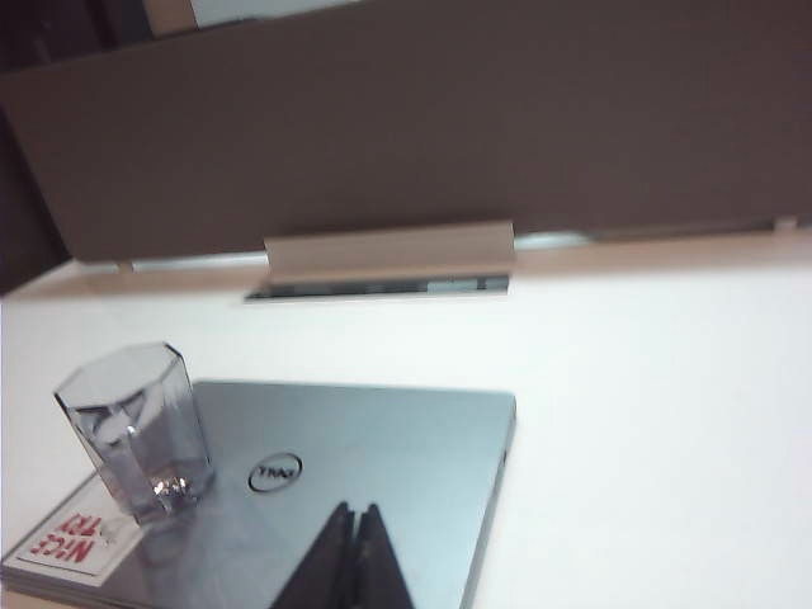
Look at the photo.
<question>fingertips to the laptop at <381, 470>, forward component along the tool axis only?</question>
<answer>8.9 in</answer>
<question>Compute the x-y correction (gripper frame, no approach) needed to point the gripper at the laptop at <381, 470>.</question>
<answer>0.7 in left, 9.3 in down</answer>
